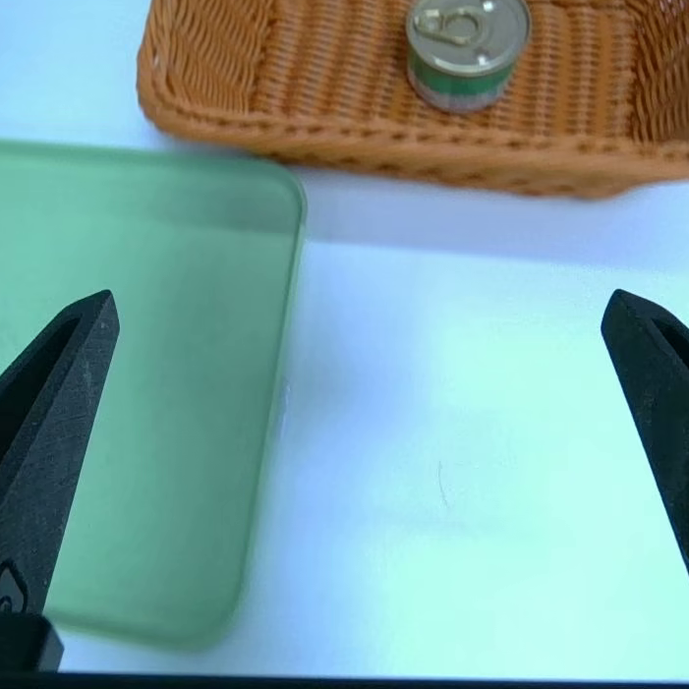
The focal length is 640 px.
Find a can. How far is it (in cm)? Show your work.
Position in the image: (470, 14)
Edges: (409, 47), (524, 47)
Size in the image = 524 - 409 = 115 px
Real size: about 6.0 cm
Distance = focal length * real size / size in the image = 640 * 6.0 / 115 = 33.4 cm
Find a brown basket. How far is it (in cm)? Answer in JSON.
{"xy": [645, 102], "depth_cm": 35.5}
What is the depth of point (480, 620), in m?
0.30
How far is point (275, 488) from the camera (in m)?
0.33
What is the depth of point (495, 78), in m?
0.34
